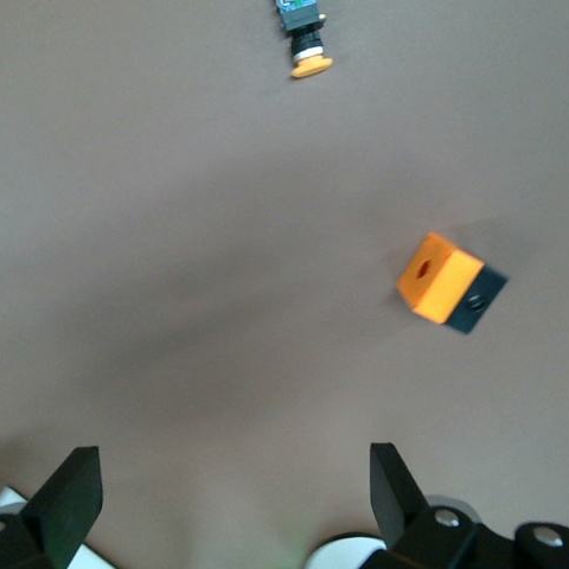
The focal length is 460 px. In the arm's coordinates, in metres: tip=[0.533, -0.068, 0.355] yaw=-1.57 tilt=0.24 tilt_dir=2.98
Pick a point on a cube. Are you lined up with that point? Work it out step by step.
Cube: at (447, 282)
Going straight down, the gripper lands at: (264, 228)
Gap right in the image ≈ 0.179 m
Gap up in the image ≈ -0.039 m
Image right, in the arm's axes = (cos(yaw), sin(yaw)) = (cos(-1.57), sin(-1.57)) = (0.001, -1.000)
Image up, in the arm's axes = (-sin(yaw), cos(yaw)) = (1.000, 0.001)
Move = gap right * image right + gap up * image up = 0.179 * (0.001, -1.000) + (-0.039) * (1.000, 0.001) = (-0.039, -0.179) m
New position = tip + move = (0.533, -0.068) + (-0.039, -0.179) = (0.494, -0.247) m
Length of the move = sqrt((-0.039)^2 + (-0.179)^2) = 0.183 m
Lined up (within 0.02 m)? 0.183 >= 0.02, so no
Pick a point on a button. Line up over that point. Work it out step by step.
Button: at (304, 42)
Going straight down, the gripper lands at: (264, 228)
Gap right in the image ≈ 0.038 m
Gap up in the image ≈ 0.178 m
Image right, in the arm's axes = (cos(yaw), sin(yaw)) = (cos(-1.57), sin(-1.57)) = (0.001, -1.000)
Image up, in the arm's axes = (-sin(yaw), cos(yaw)) = (1.000, 0.001)
Move = gap right * image right + gap up * image up = 0.038 * (0.001, -1.000) + 0.178 * (1.000, 0.001) = (0.178, -0.038) m
New position = tip + move = (0.533, -0.068) + (0.178, -0.038) = (0.711, -0.106) m
Length of the move = sqrt(0.178^2 + (-0.038)^2) = 0.182 m
Lined up before the move (within 0.02 m)? 0.182 >= 0.02, so no
